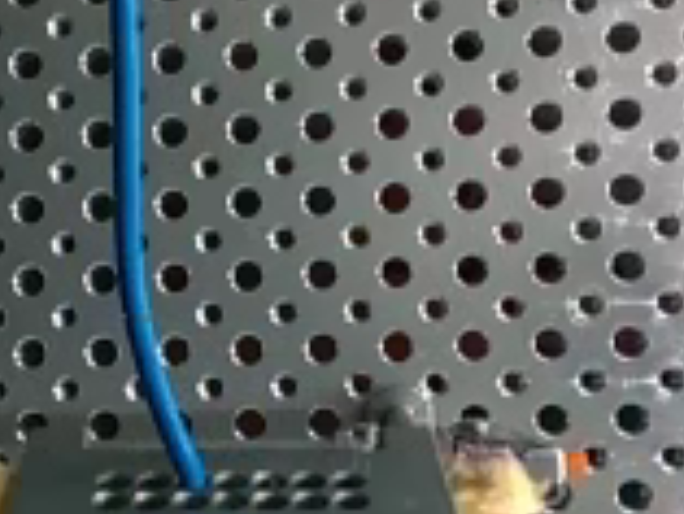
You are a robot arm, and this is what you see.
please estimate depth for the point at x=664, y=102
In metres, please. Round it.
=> 0.35 metres
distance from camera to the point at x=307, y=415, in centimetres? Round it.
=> 34 centimetres
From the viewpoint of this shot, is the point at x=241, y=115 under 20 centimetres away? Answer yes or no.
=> no
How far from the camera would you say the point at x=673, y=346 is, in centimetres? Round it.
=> 34 centimetres
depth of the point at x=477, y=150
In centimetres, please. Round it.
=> 35 centimetres
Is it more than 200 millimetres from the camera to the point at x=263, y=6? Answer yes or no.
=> yes
